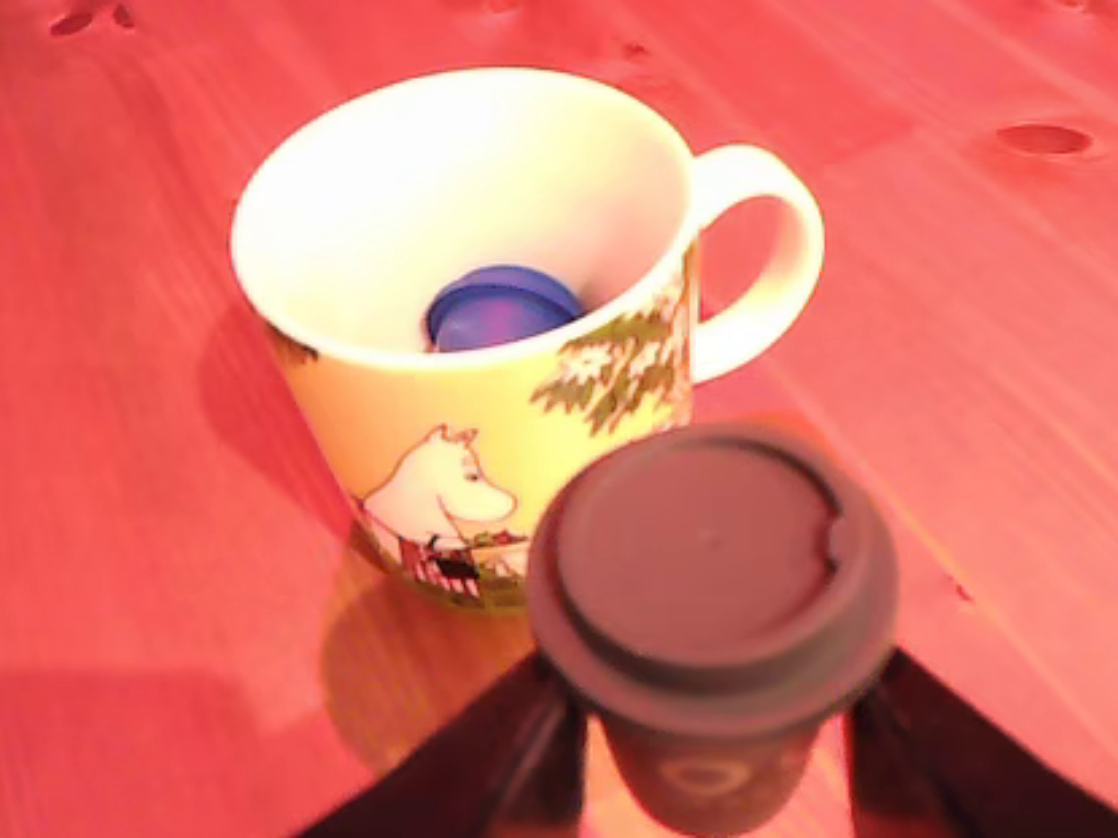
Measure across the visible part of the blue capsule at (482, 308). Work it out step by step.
Real span ≈ 3.1 cm
Opposite edges: (423, 323), (567, 287)
Apparent span = √((567 - 423)² + (323 - 287)²) = 148 px
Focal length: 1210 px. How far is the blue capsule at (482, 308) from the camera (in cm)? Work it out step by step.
Distance = focal length · real span / apparent span = 1210 · 3.1 / 148 = 25.3 cm
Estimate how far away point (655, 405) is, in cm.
21.8
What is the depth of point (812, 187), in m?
0.340
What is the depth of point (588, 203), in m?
0.249
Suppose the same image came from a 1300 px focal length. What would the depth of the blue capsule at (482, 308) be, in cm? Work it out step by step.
Distance = focal length · real span / apparent span = 1300 · 3.1 / 148 = 27.2 cm
